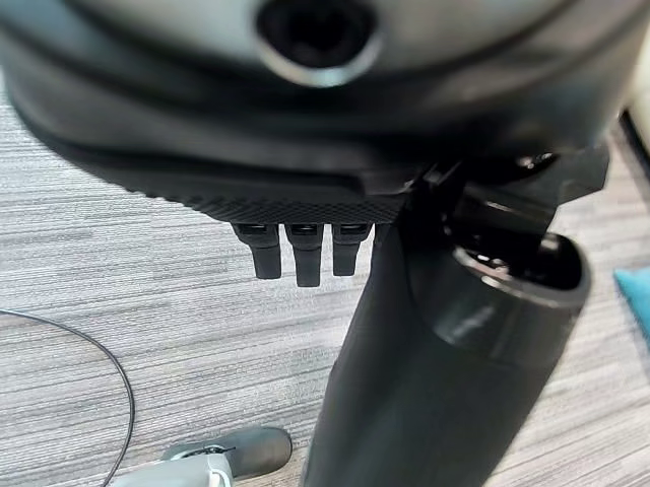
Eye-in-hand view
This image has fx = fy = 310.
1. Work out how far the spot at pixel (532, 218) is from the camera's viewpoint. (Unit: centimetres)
7.0
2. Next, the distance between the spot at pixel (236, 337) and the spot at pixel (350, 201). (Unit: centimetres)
54.9
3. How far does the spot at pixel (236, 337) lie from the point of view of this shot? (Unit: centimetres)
56.3
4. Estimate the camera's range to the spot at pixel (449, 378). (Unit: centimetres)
6.8
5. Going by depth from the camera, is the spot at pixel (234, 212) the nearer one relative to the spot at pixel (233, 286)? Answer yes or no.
yes
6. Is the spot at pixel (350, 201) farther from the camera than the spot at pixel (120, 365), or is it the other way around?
spot at pixel (120, 365)
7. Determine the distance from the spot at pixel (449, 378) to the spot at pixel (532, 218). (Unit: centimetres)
4.1
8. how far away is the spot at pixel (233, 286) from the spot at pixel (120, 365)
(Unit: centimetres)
22.1
